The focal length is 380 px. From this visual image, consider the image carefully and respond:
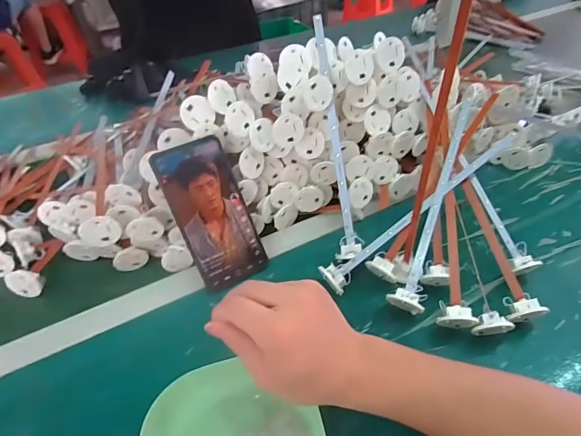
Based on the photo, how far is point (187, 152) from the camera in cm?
42.5

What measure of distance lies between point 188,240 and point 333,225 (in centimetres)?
18.7

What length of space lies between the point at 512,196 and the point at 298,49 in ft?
1.16

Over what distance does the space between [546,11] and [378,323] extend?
129.5 centimetres

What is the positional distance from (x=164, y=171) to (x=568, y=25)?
1.37 m

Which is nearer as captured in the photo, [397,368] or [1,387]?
[397,368]

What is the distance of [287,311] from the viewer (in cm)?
26.7

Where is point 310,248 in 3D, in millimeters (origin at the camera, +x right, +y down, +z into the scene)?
(25, 38, 474)

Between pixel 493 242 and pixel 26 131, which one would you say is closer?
pixel 493 242

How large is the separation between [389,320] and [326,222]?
0.16m

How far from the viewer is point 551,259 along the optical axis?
0.43 m

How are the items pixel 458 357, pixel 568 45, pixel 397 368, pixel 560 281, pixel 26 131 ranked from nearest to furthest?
pixel 397 368 → pixel 458 357 → pixel 560 281 → pixel 26 131 → pixel 568 45

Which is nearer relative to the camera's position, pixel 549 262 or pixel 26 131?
pixel 549 262

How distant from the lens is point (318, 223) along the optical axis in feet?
1.68

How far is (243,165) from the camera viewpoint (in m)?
0.46

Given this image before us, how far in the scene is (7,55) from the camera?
231.3 centimetres

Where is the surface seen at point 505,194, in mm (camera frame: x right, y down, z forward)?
(306, -34, 524)

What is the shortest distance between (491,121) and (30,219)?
691 mm

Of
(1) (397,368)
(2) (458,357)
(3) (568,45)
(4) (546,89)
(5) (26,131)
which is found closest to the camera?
(1) (397,368)

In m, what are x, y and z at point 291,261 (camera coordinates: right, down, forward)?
(0.001, 0.053, 0.463)

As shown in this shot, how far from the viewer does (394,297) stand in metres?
0.38

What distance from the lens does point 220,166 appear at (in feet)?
1.43

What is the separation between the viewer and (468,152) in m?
0.54
